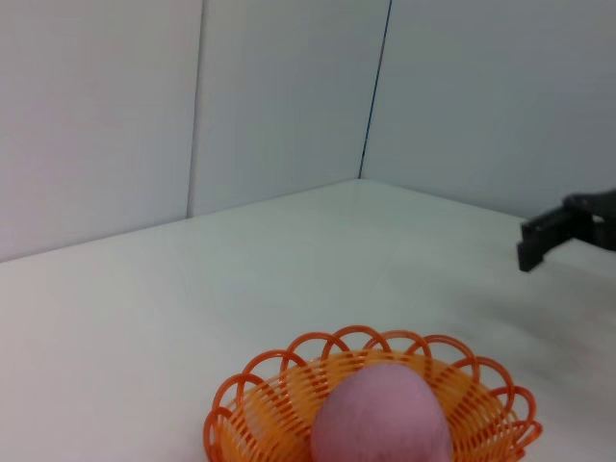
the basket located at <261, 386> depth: 287 mm
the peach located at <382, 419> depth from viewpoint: 240 mm
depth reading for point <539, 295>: 533 mm
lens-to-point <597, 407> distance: 365 mm
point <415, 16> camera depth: 802 mm
